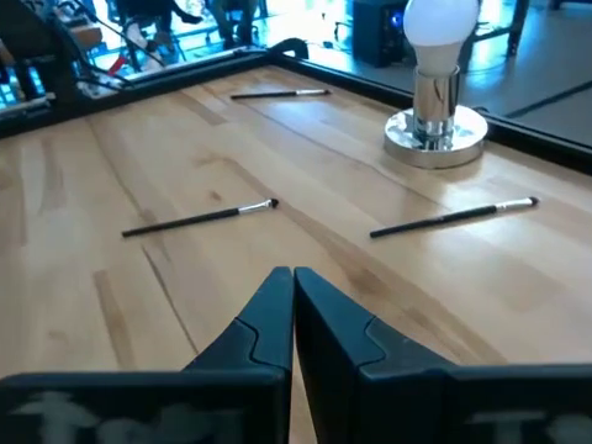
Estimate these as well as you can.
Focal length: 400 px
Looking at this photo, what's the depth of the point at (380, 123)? Roughly 0.487 m
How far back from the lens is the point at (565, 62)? Roughly 3.051 m
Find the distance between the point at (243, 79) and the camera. Roughly 0.693 m
